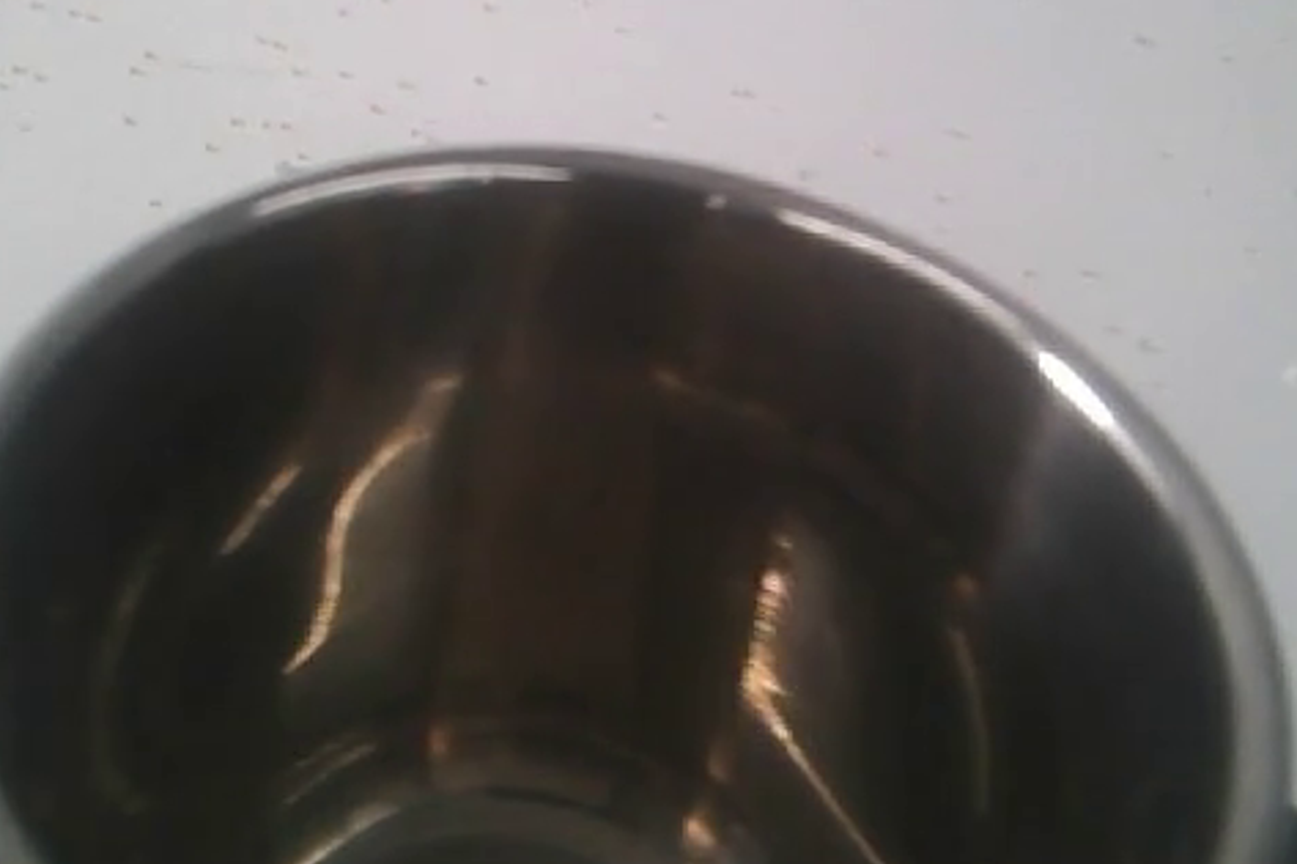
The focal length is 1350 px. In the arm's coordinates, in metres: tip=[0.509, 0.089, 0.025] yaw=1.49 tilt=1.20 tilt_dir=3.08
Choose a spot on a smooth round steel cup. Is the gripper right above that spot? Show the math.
Smooth round steel cup: pixel (673, 582)
Spot straight below the gripper: (528, 850)
Error right in the picture ≈ 0.013 m
Error up in the picture ≈ 0.003 m
Picture right, in the arm's axes = (cos(yaw), sin(yaw)) = (cos(1.49), sin(1.49)) = (0.081, 0.997)
Picture up, in the arm's axes = (-sin(yaw), cos(yaw)) = (-0.997, 0.081)
Move = error right × picture right + error up × picture up = 0.013 × (0.081, 0.997) + 0.003 × (-0.997, 0.081) = (-0.002, 0.013) m
Target = tip + move = (0.509, 0.089) + (-0.002, 0.013) = (0.507, 0.102) m
Distance to move = √((-0.002)² + 0.013²) = 0.013 m
Lined up (within 0.02 m)? 0.013 < 0.02, so yes
